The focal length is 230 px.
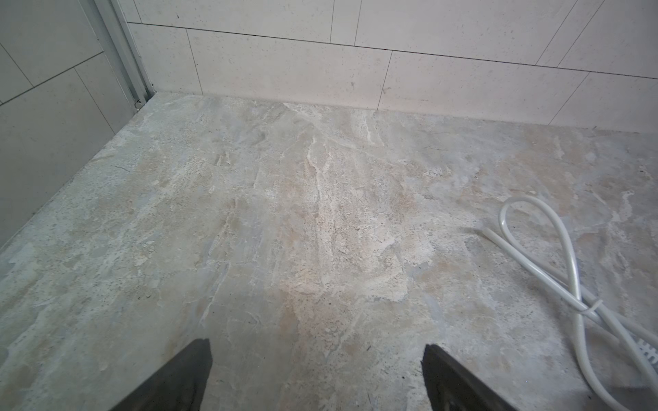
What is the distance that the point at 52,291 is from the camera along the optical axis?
6.42 inches

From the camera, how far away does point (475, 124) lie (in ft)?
1.233

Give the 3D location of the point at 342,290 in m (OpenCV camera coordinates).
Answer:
(0.019, 0.053, 0.182)

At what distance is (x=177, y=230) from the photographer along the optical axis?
8.00 inches

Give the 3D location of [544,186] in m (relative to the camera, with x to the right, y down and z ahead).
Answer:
(0.286, -0.038, 0.290)

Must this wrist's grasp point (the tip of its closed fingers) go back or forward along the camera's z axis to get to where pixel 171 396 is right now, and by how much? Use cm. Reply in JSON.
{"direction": "back", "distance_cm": 3.2}

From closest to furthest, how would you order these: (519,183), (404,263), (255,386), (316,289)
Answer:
(255,386) < (316,289) < (404,263) < (519,183)

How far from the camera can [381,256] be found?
0.205 m

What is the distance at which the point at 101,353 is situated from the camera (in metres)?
0.143

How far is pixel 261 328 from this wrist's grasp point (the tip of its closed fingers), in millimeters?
78

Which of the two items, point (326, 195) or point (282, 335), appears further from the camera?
point (326, 195)

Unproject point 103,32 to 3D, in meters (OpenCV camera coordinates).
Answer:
(-0.293, -0.240, 0.316)

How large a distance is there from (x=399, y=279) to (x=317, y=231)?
0.081m

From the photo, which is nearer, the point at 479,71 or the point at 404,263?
the point at 404,263

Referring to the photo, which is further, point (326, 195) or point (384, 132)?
point (384, 132)

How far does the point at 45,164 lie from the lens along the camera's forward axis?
265 mm

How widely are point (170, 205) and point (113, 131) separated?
0.246 meters

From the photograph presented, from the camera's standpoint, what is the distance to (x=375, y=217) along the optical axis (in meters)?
0.232

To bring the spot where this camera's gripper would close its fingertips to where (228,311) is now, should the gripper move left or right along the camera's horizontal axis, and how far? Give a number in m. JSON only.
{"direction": "left", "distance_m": 0.063}

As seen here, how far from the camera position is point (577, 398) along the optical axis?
0.150 meters

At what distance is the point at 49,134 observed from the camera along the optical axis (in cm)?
26.8

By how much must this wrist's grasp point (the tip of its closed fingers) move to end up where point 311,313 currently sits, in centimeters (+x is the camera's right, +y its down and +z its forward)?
(-0.4, 1.4, 7.4)

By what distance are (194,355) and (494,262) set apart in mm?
244

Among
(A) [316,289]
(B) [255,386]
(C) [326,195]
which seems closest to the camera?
(B) [255,386]

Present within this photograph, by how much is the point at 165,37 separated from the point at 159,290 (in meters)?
0.363
